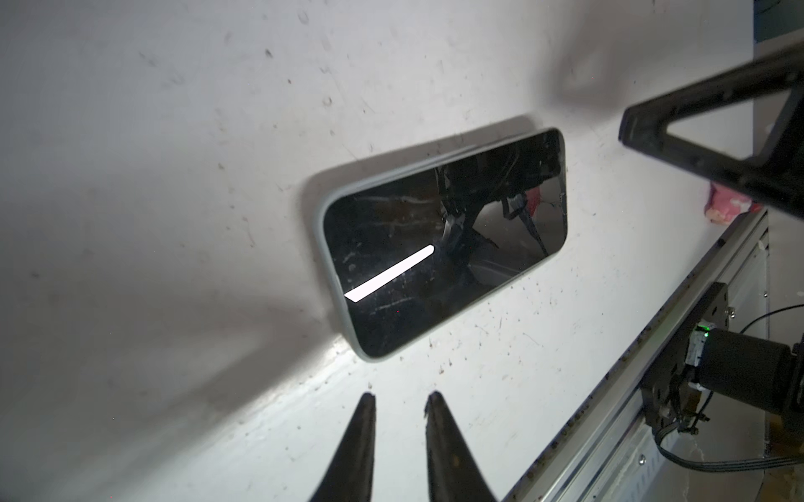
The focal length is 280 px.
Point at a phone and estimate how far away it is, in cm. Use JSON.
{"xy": [428, 234], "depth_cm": 13.0}
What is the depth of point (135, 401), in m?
0.09
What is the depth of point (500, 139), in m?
0.16
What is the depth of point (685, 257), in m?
0.30
